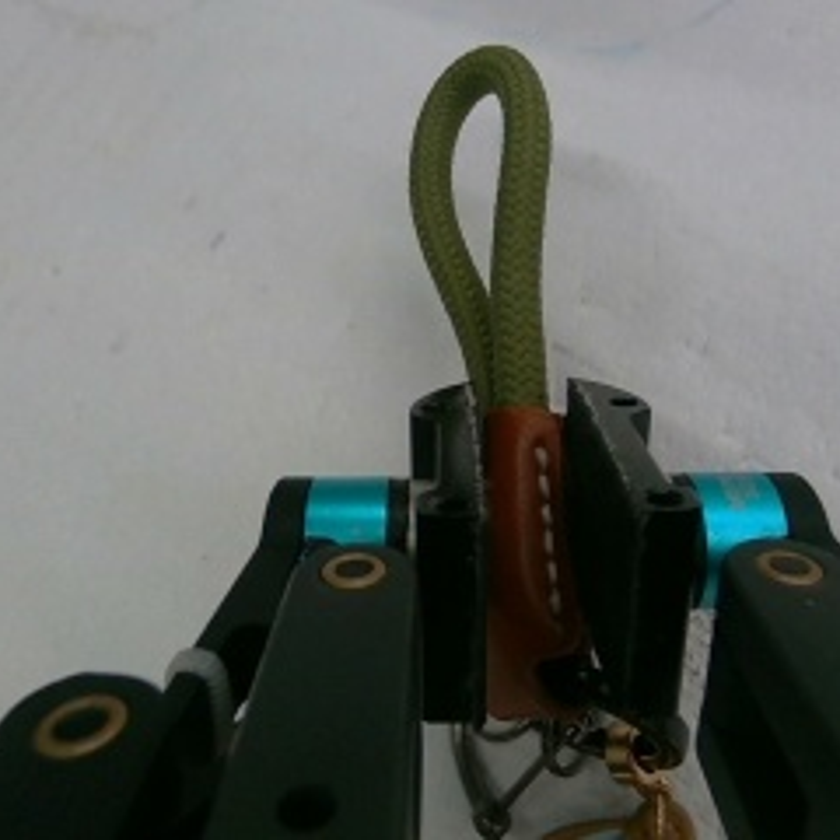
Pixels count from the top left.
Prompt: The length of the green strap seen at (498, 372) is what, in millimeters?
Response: 55

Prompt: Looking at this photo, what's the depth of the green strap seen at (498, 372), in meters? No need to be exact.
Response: 0.11

